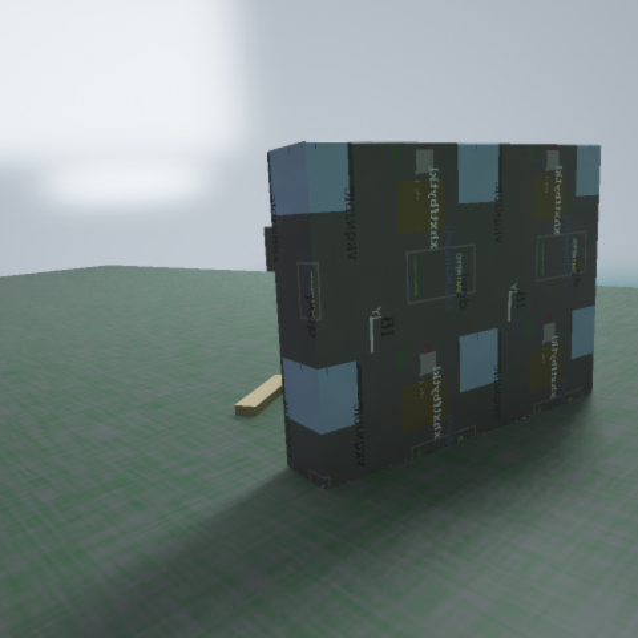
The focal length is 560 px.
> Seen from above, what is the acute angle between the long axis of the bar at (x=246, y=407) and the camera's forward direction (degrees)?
approximately 18°
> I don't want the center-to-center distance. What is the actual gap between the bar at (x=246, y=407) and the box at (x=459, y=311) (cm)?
approximately 8 cm
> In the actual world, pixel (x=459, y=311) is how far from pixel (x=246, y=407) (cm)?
approximately 15 cm
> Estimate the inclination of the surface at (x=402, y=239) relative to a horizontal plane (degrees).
approximately 90°
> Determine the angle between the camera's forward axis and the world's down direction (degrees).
approximately 80°
